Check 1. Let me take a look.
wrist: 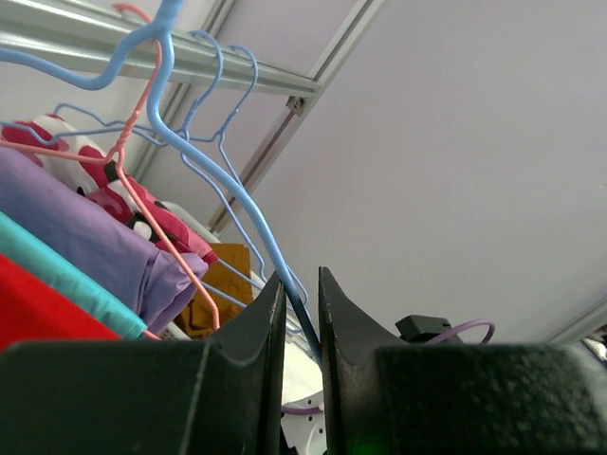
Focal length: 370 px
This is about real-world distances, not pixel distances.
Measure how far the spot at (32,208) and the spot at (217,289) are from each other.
403 millimetres
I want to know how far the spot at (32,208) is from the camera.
392 millimetres
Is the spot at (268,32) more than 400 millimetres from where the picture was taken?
yep
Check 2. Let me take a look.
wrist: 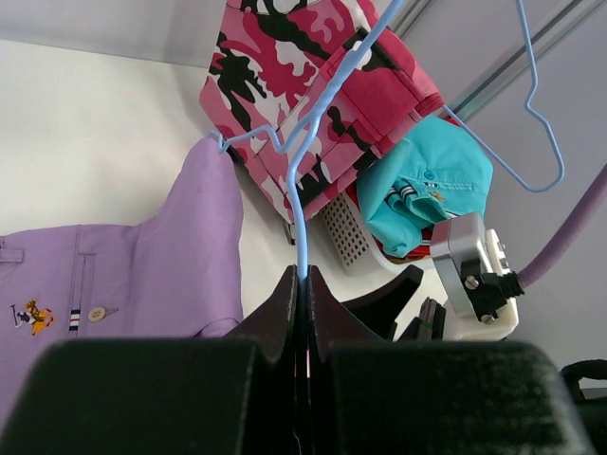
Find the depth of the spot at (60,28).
510 millimetres
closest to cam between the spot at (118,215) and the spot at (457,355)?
the spot at (457,355)
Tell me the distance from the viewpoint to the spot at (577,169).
631 millimetres
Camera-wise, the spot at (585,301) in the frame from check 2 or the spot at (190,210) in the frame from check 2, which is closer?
the spot at (190,210) in the frame from check 2
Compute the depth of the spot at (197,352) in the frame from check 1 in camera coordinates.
37 millimetres
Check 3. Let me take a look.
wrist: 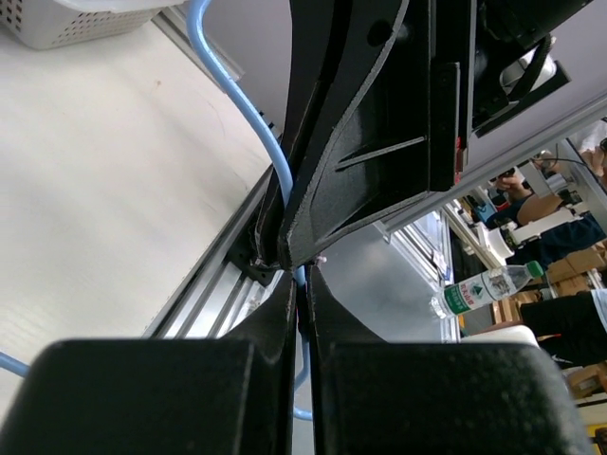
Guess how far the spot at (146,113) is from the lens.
491 millimetres
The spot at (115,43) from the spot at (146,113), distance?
119 millimetres
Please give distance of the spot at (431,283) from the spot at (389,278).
190 millimetres
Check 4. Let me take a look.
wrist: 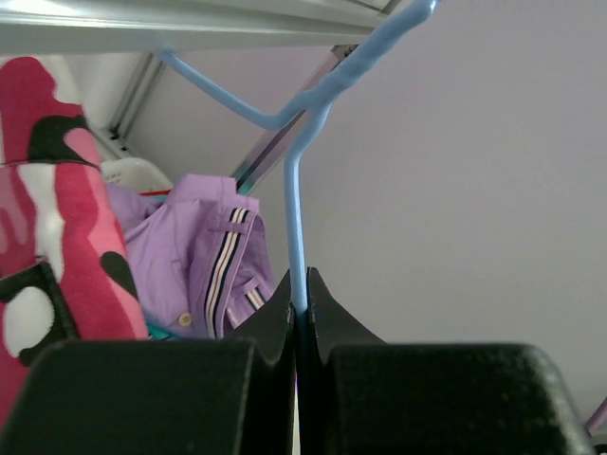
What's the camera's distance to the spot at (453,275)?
629 millimetres
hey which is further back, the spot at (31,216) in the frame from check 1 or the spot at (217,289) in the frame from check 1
the spot at (217,289) in the frame from check 1
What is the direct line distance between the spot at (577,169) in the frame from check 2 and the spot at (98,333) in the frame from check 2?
749 millimetres
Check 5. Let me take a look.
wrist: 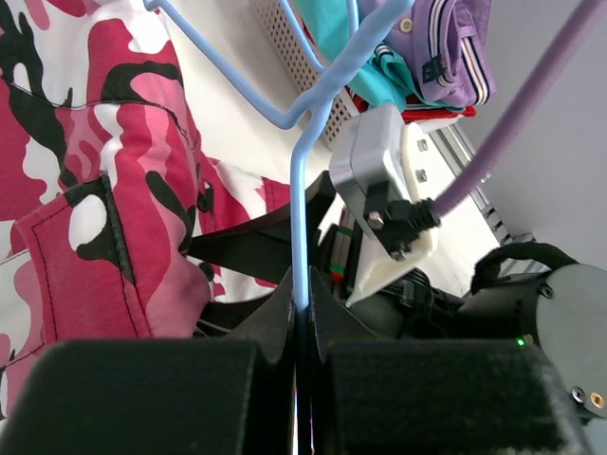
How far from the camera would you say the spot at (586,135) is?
612 millimetres
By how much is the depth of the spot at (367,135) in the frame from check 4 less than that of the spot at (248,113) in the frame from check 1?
253 millimetres
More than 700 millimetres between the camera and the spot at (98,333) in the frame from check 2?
nope
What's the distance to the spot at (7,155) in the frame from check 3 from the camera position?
340 millimetres
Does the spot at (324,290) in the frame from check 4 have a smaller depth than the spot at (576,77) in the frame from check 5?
yep
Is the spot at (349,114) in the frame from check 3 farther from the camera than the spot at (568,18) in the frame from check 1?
nope
